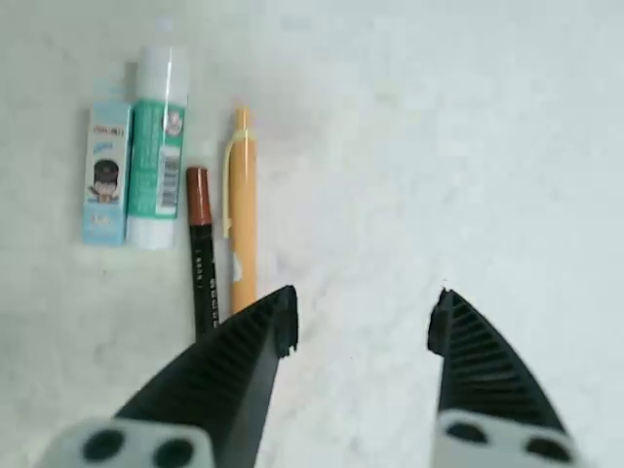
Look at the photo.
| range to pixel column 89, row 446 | 0.071 meters |
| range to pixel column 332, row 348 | 0.223 meters |
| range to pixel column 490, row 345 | 0.104 meters |
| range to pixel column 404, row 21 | 0.215 meters |
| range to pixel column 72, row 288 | 0.199 meters |
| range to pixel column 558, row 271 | 0.235 meters |
